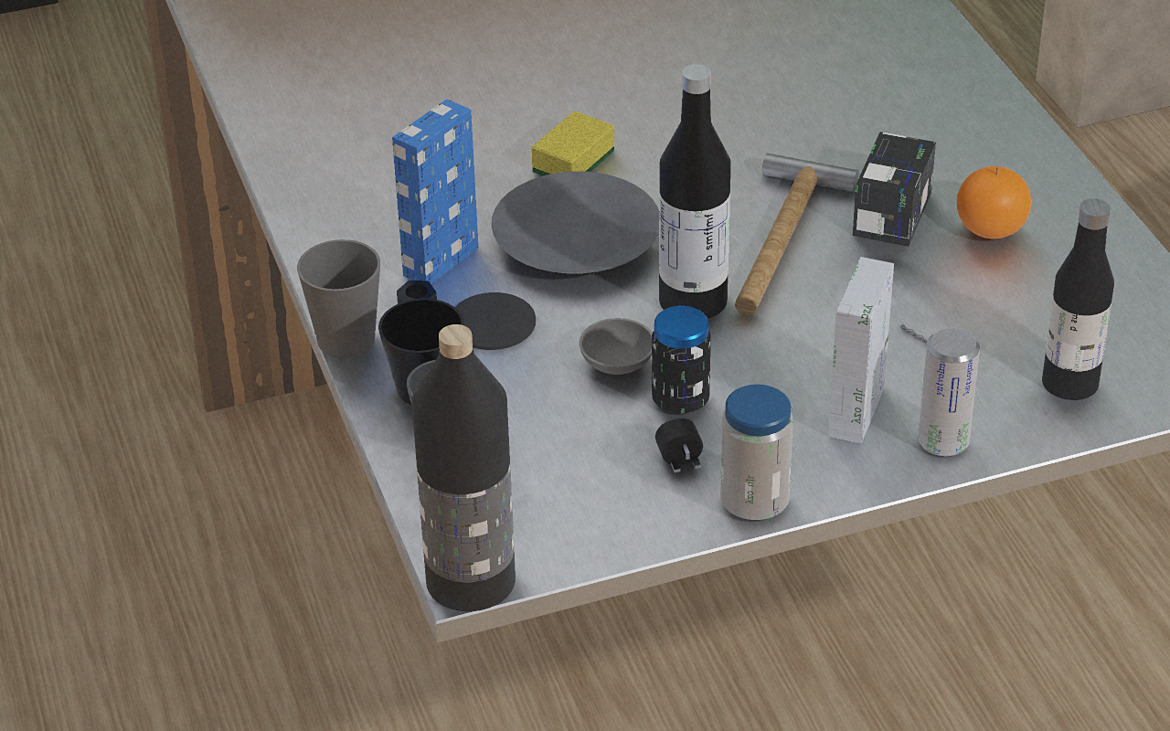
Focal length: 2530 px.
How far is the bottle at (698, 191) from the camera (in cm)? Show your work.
Real size ≈ 7.5 cm
Opposite edges: (659, 190), (729, 192)
Apparent size = √((729 − 659)² + (192 − 190)²) = 70 px
Distance from the camera = focal length × real size / apparent size = 2530 × 7.5 / 70 = 271.1 cm
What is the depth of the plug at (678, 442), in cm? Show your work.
Real size ≈ 4.8 cm
Opposite edges: (669, 420), (687, 462)
Apparent size = √((687 − 669)² + (462 − 420)²) = 46 px
Distance from the camera = focal length × real size / apparent size = 2530 × 4.8 / 46 = 264.0 cm
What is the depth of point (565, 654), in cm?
358.4
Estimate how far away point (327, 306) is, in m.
2.687
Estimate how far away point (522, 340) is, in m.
2.760
